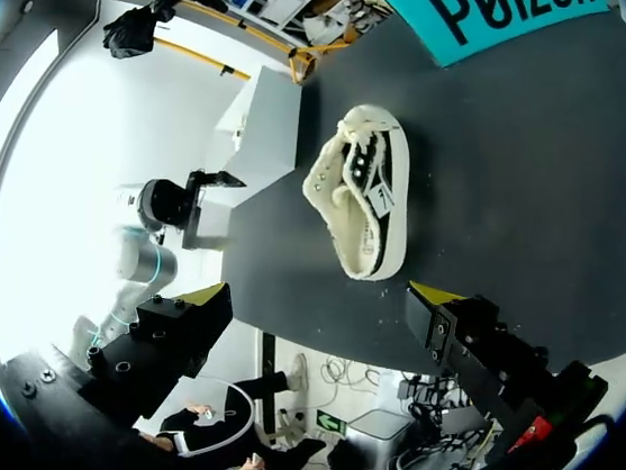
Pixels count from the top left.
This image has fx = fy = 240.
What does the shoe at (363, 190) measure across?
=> 5.4 inches
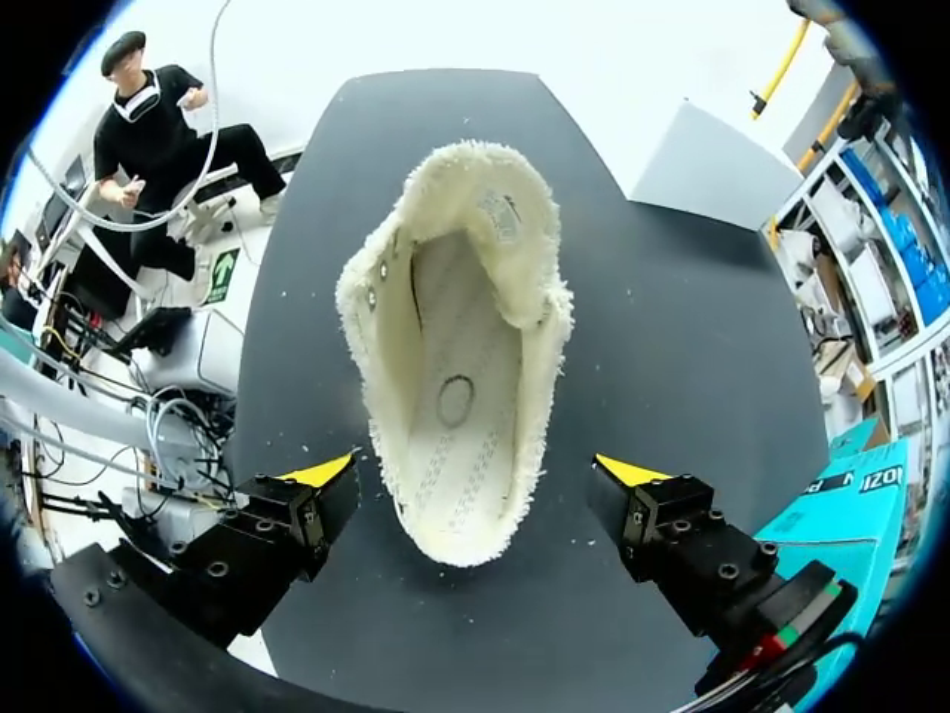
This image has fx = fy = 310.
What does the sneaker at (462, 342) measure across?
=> 3.2 inches
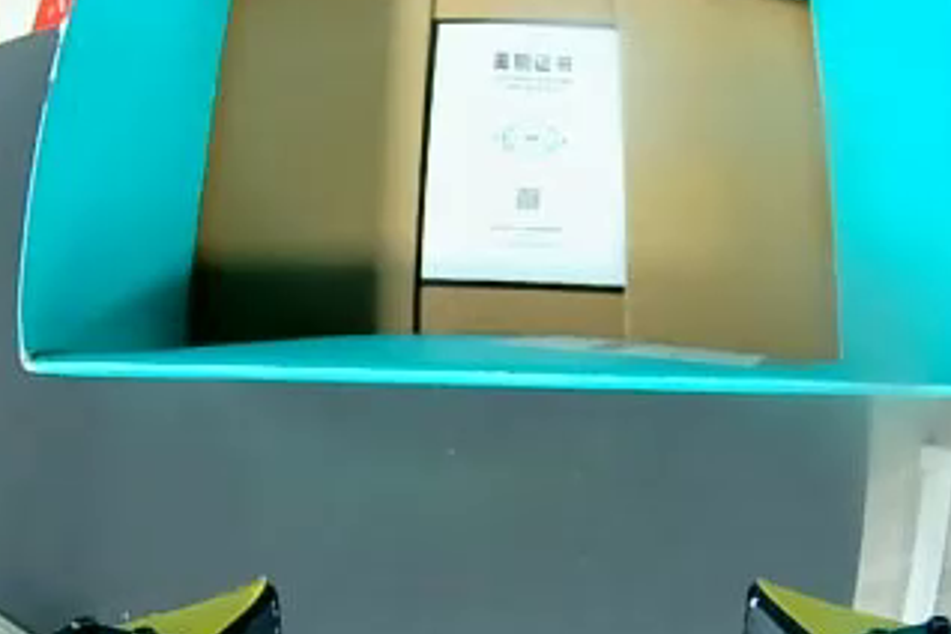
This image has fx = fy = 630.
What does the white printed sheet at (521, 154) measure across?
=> 4.5 inches
